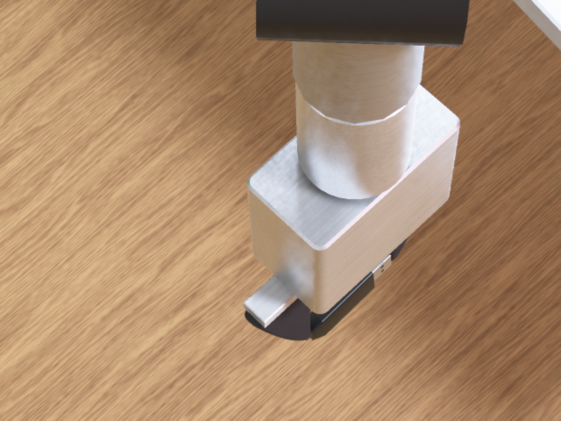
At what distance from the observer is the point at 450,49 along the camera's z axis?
68.06 inches

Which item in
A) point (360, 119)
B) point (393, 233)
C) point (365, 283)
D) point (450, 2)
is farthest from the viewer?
point (365, 283)

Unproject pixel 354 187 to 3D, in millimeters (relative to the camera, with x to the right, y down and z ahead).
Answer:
(26, -8, 633)

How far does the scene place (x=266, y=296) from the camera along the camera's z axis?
69.8 cm

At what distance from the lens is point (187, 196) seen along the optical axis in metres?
1.70

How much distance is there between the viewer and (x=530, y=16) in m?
1.06

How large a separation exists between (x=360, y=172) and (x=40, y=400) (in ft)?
3.57

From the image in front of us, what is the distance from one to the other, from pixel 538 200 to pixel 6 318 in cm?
51.8

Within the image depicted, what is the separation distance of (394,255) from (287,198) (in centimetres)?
14.4

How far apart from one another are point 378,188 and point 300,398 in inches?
41.11

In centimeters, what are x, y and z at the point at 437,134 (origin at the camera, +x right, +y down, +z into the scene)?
(5.8, -2.8, 65.6)

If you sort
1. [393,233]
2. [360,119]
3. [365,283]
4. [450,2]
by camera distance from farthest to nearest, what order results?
[365,283]
[393,233]
[360,119]
[450,2]

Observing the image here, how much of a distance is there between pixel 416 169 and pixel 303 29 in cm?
14.3

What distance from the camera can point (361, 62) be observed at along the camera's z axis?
1.810ft

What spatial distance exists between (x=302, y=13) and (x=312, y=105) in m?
0.08

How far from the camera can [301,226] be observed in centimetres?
64.1

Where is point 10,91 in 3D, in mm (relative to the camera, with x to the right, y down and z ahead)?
(-262, -115, 1721)

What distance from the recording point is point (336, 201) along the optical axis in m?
0.65

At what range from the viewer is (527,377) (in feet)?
5.47

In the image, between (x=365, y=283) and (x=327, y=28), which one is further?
(x=365, y=283)

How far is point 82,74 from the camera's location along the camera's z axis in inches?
67.87

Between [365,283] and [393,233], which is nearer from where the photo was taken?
[393,233]

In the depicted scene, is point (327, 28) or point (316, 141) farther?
point (316, 141)
